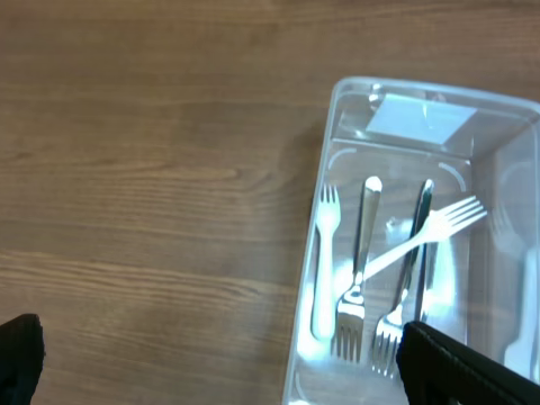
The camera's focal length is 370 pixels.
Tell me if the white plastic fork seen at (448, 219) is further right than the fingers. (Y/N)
Y
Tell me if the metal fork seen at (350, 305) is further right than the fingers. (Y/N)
Y
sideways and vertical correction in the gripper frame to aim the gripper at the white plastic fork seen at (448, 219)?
right by 23.7 centimetres and down by 11.1 centimetres
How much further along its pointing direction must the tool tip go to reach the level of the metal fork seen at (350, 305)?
about 21.2 centimetres
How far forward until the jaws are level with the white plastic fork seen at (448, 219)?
about 26.6 centimetres
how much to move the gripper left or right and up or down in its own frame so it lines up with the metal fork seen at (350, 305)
right by 12.8 centimetres and down by 17.9 centimetres
